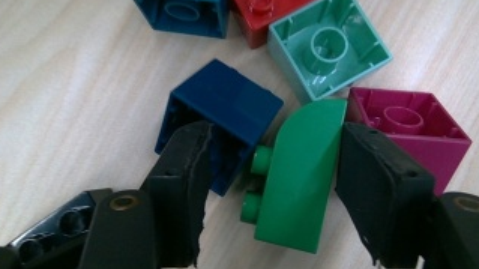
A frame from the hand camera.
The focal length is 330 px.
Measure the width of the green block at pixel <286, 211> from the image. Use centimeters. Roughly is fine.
roughly 2 cm

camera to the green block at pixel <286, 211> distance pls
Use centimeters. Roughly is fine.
roughly 9 cm

